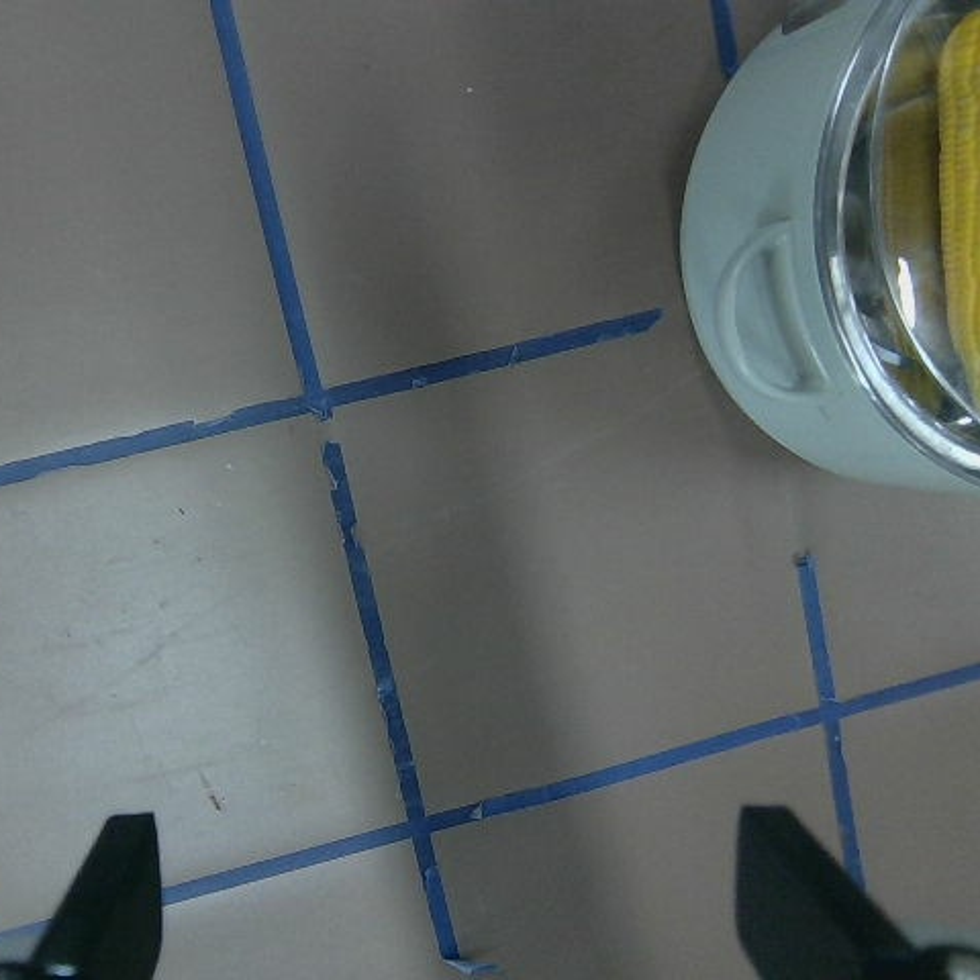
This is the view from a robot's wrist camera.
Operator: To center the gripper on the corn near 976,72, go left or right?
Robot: right
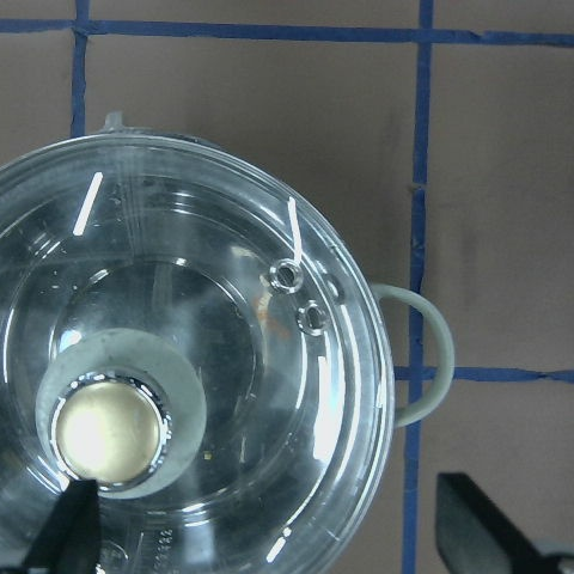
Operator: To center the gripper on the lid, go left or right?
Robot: left
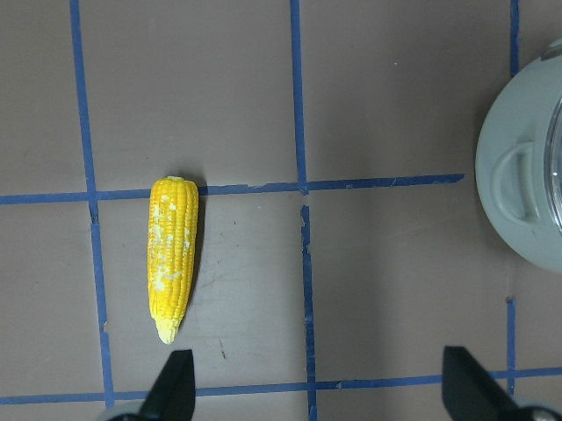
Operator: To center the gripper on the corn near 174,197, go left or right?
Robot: left
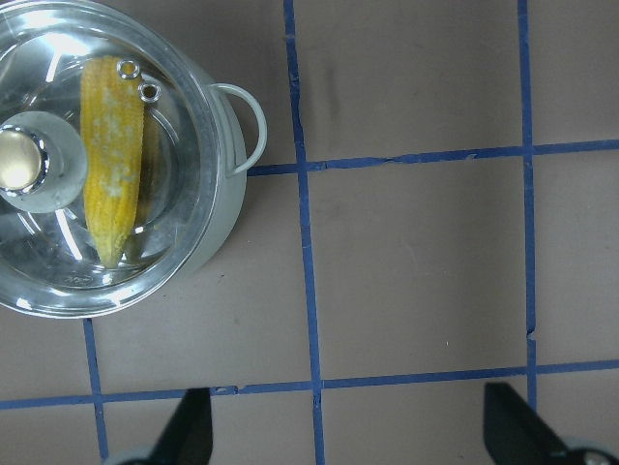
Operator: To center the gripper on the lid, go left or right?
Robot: left
